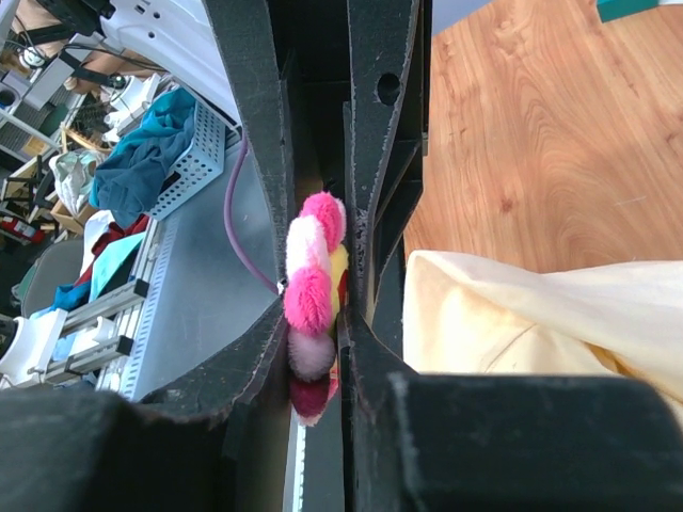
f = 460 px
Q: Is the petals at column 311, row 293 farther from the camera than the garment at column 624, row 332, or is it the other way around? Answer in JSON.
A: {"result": "garment"}
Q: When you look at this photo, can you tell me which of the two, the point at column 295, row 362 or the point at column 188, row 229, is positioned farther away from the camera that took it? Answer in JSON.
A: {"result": "point at column 188, row 229"}
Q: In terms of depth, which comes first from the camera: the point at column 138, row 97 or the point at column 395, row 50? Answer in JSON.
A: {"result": "point at column 395, row 50"}
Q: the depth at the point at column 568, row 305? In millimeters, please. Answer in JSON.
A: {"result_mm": 246}
